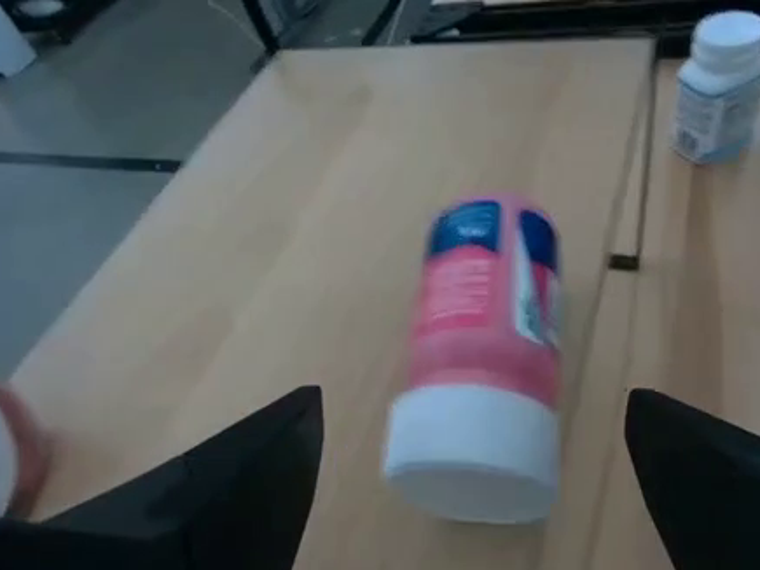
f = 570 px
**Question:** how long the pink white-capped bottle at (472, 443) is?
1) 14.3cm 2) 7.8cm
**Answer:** 2

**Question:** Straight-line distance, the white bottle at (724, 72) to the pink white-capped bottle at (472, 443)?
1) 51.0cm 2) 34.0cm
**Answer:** 2

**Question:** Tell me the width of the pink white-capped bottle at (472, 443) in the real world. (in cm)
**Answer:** 3.3cm

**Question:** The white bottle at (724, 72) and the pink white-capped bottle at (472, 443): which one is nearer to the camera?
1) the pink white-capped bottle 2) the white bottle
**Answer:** 1

